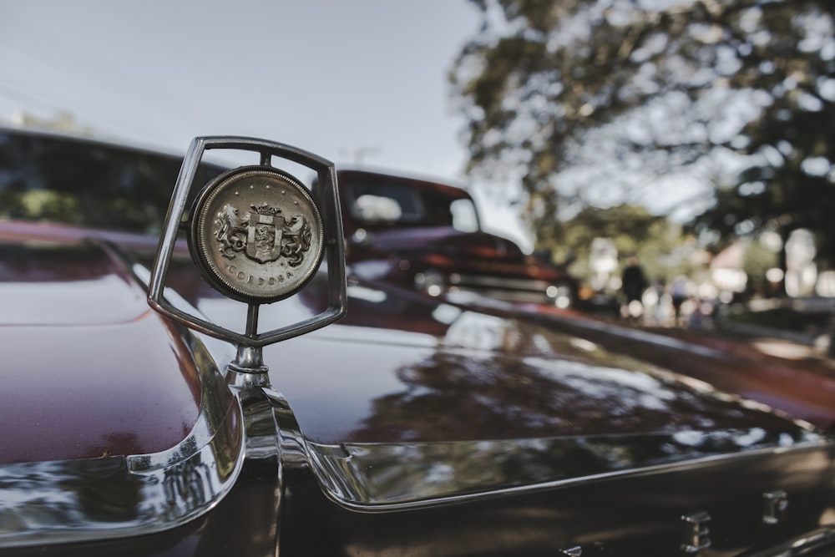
Q1. Need depth of the hood ornament at (255,240) from the camera. I need it in centimetres. Tell me briefly.
A1. 35.8 centimetres from the camera.

Q2. Between the spot at pixel (240,280) and the hood ornament at (255,240), what's the distance, in centimetres? Answer in a sentence.
A2. They're about 1.7 centimetres apart.

Q3. How far is the circular emblem at (255,235) from where the picture was taken, in centimetres? Tell me briefly.
A3. About 35.8 centimetres from the camera.

Q4. Measure the circular emblem at (255,235) to the spot at pixel (187,441), straight line. I need it in centimetres. Tell me briefly.
A4. About 8.6 centimetres, straight-line.

